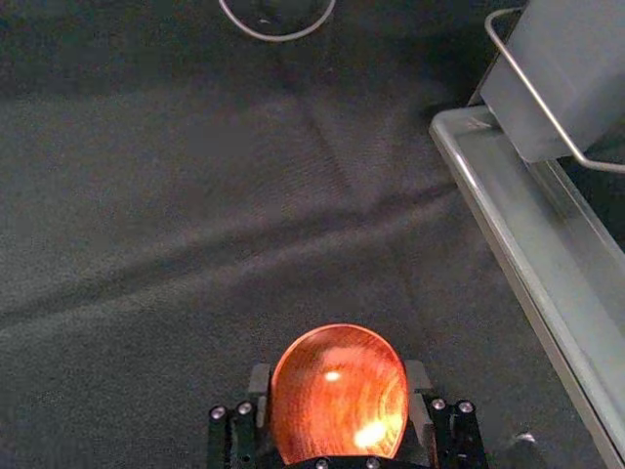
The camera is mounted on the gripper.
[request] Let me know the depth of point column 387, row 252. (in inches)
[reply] 9.0 in.
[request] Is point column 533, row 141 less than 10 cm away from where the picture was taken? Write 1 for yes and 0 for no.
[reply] 0
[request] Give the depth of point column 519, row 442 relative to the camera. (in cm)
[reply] 18.9 cm.
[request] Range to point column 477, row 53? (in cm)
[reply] 31.3 cm.
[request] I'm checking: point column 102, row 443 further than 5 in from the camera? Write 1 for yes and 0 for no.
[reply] 1
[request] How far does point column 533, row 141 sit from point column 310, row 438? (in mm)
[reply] 182 mm.
